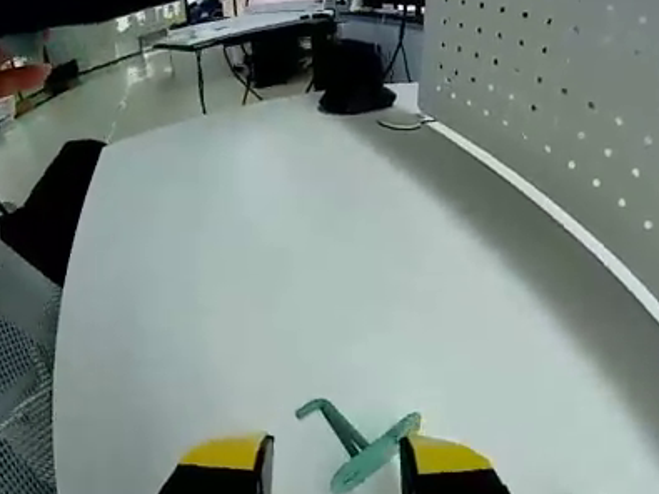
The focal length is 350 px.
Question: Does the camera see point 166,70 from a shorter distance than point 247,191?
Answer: No

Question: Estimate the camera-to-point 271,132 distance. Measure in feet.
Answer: 1.2 ft

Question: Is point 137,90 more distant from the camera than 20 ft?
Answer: No

